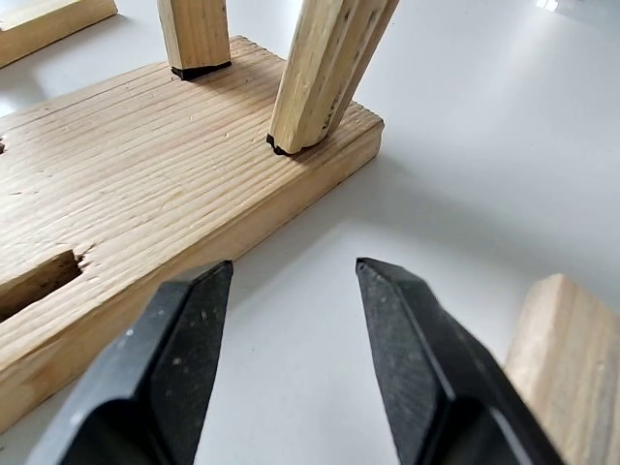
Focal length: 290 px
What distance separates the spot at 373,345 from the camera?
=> About 0.09 meters.
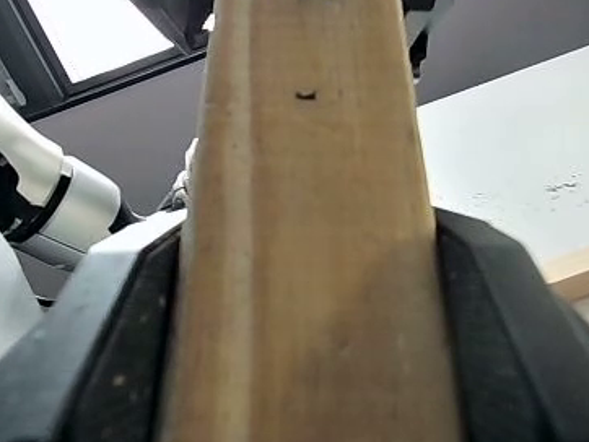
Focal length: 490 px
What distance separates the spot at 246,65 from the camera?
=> About 0.10 meters.
